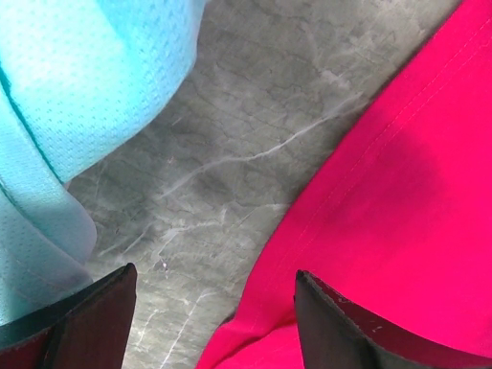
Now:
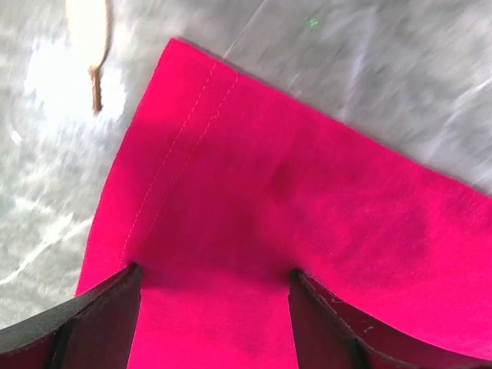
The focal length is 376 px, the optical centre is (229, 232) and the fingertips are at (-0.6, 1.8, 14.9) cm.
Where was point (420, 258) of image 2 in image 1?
out of view
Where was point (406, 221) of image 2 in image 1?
out of view
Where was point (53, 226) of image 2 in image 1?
[340, 102]
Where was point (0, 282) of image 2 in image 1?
[260, 154]
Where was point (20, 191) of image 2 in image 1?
[332, 63]
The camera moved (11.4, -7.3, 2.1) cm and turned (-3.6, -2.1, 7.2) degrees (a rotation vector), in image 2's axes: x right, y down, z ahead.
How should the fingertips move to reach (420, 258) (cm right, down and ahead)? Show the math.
Match in image 1: out of view, so can't triangulate
Depth ≈ 14.2 cm
Right of the camera = (x - centre x) * depth / focal length = (420 - 229) * 14.2 / 376 = 7.2 cm
Down from the camera = (y - centre y) * depth / focal length = (258 - 232) * 14.2 / 376 = 1.0 cm
Offset = (right, down, depth) - fingertips = (7.2, 1.0, 14.2) - (-0.6, 1.8, 14.9) = (7.8, -0.8, -0.7) cm
Would closing now pinch that exact spot? no
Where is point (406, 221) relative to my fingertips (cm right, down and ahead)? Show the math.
Match in image 1: out of view, so can't triangulate
Depth ≈ 13.3 cm
Right of the camera = (x - centre x) * depth / focal length = (406 - 229) * 13.3 / 376 = 6.3 cm
Down from the camera = (y - centre y) * depth / focal length = (221 - 232) * 13.3 / 376 = -0.4 cm
Offset = (right, down, depth) - fingertips = (6.3, -0.4, 13.3) - (-0.6, 1.8, 14.9) = (6.9, -2.2, -1.6) cm
Would closing now pinch that exact spot? no
